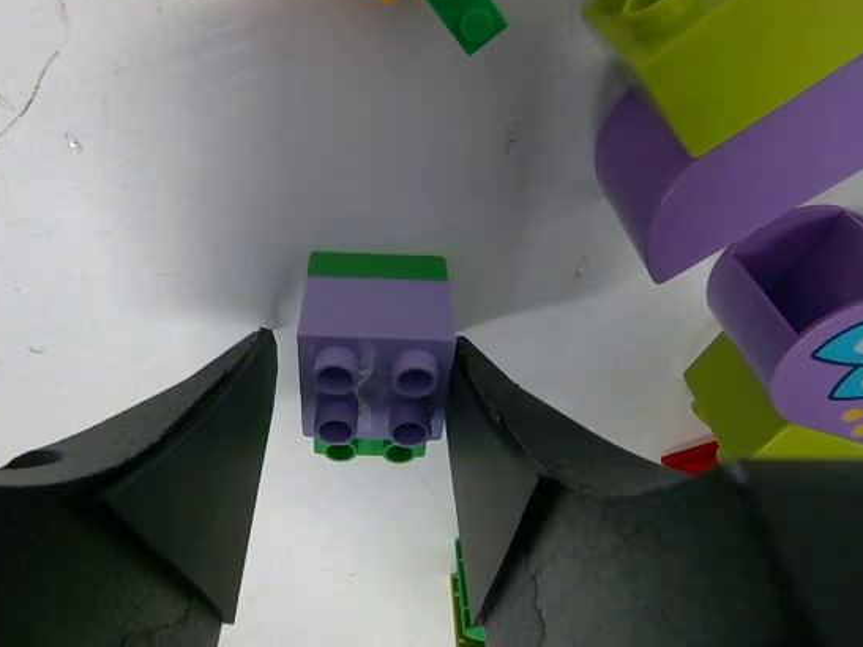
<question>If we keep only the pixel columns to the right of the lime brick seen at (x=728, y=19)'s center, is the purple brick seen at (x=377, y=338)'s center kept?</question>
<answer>no</answer>
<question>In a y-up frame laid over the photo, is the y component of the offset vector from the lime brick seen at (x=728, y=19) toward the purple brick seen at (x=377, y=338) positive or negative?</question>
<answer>negative</answer>
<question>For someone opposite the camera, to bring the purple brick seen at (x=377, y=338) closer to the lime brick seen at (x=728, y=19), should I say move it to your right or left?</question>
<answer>left</answer>
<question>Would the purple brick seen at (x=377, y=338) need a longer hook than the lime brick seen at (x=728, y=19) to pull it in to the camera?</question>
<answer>yes</answer>
